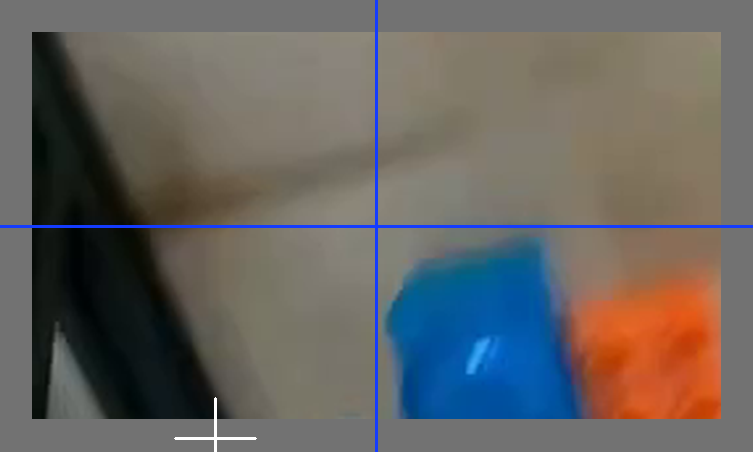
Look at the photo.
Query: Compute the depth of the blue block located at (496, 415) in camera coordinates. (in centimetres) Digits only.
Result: 14.9
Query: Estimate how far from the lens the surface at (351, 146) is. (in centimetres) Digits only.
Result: 20.4
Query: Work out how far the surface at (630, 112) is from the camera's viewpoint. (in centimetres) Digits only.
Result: 19.0
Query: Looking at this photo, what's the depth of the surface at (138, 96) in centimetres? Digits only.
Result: 21.0
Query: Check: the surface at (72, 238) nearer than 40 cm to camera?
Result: Yes
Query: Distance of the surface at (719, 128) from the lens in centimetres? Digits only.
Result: 18.6
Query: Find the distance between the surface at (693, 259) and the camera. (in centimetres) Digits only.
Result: 19.3
